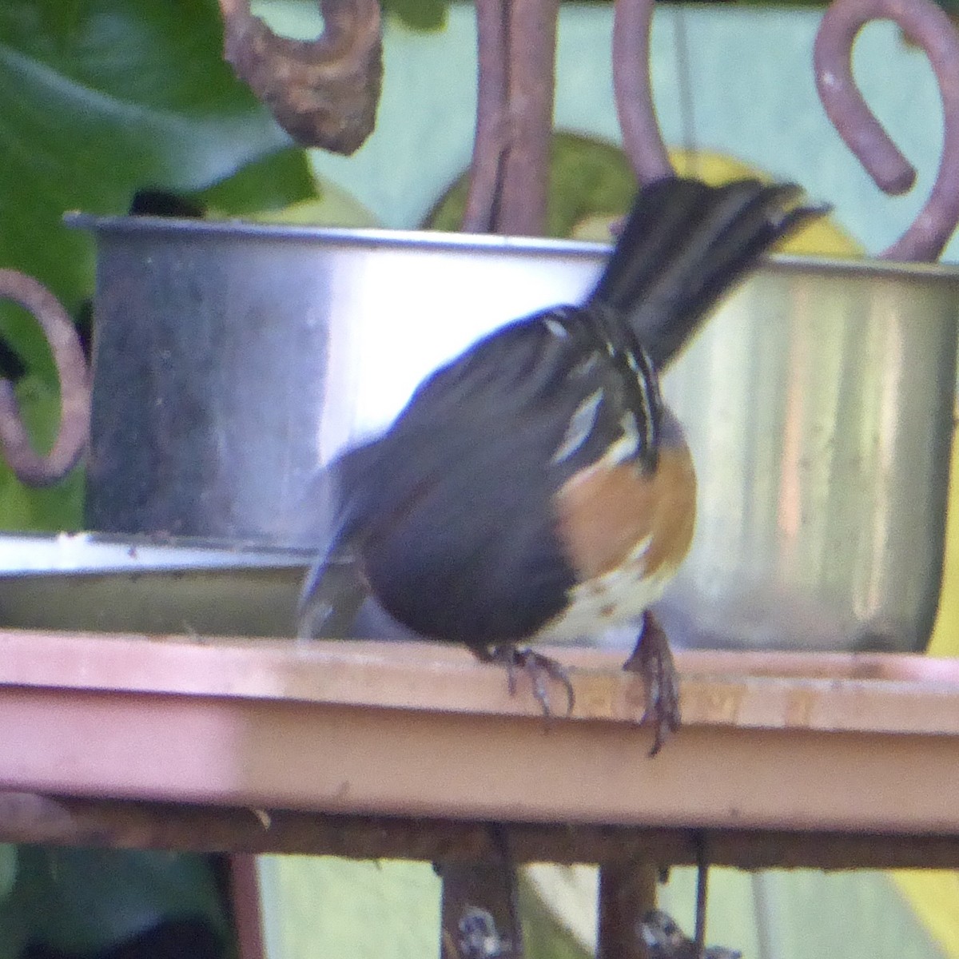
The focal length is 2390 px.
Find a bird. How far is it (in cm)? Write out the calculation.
Pixel: (551, 459)
Opposite edges: (422, 637), (758, 181)
Size in pixels = √((758 - 422)² + (637 - 181)²) = 566 px
Physical size ≈ 13.5 cm
Distance from the camera = focal length × physical size / size in pixels = 2390 × 13.5 / 566 = 57.0 cm
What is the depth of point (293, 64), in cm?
59.4
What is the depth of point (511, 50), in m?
0.707
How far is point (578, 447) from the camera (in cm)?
57.0
